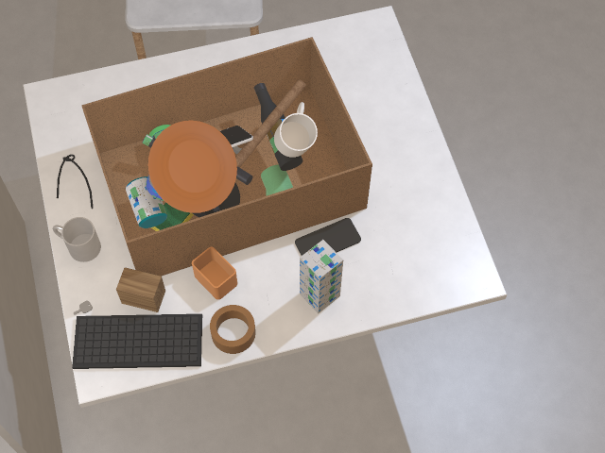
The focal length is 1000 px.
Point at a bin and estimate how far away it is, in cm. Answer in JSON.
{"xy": [215, 273], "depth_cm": 245.8}
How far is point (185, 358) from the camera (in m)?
2.342
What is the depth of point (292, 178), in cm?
258.2
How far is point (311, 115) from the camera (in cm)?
267.2
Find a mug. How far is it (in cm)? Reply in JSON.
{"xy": [79, 239], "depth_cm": 249.9}
